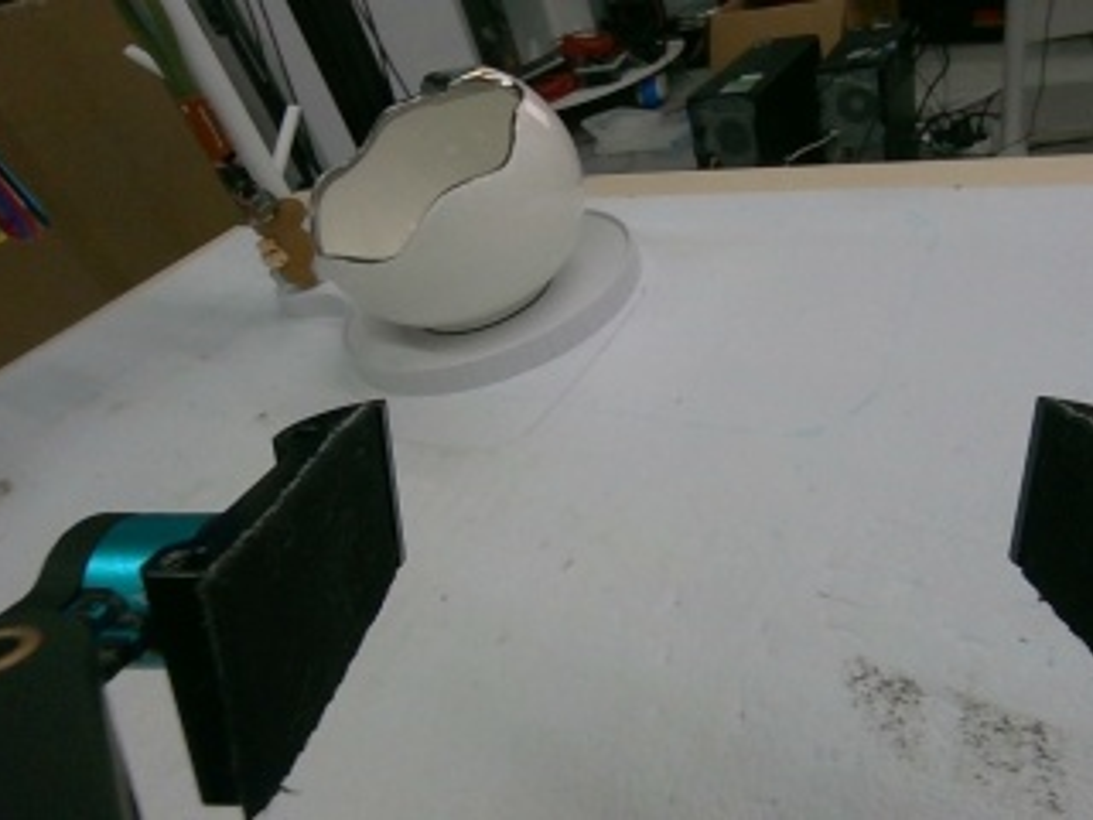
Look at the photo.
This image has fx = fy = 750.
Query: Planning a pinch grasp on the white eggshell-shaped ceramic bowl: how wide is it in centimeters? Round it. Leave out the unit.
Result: 13
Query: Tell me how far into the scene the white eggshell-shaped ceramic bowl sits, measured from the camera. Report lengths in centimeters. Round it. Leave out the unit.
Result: 31
